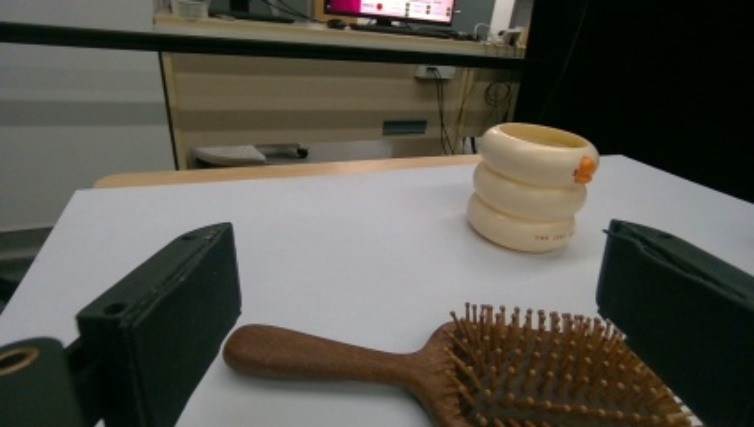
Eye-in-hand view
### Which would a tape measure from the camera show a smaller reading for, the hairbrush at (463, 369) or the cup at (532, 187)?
the hairbrush

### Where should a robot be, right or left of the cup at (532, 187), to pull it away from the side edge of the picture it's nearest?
left

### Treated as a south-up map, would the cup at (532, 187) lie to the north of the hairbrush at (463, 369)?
no

